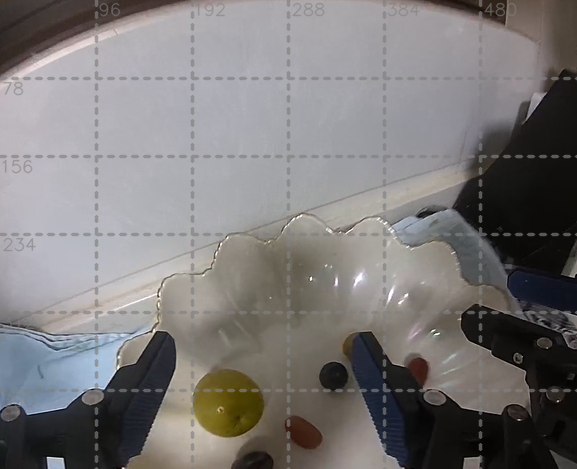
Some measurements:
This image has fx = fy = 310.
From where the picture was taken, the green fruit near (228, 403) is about seventeen centimetres away.
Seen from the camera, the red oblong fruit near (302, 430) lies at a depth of eighteen centimetres.
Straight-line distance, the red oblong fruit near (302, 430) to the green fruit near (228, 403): six centimetres.
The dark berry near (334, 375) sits twenty-one centimetres from the camera.
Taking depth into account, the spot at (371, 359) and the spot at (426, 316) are sixteen centimetres apart.
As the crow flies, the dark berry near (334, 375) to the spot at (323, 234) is twelve centimetres.
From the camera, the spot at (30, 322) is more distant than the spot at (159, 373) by twelve centimetres.
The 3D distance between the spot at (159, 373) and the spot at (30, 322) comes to twenty-three centimetres.
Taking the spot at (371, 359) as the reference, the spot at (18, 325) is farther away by eleven centimetres.
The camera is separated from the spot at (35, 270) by nineteen centimetres.
